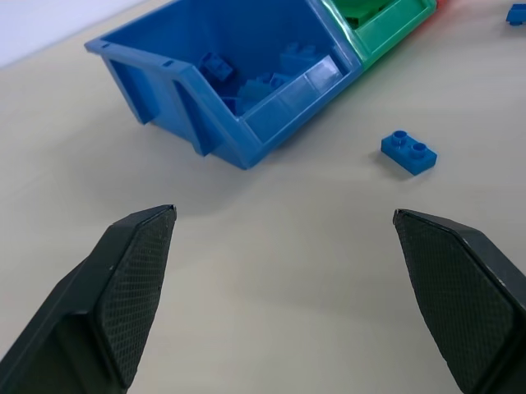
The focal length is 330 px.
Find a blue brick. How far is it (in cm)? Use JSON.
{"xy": [412, 153], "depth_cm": 20.0}
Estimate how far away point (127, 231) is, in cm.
7.3
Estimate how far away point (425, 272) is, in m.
0.084
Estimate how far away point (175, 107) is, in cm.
24.6
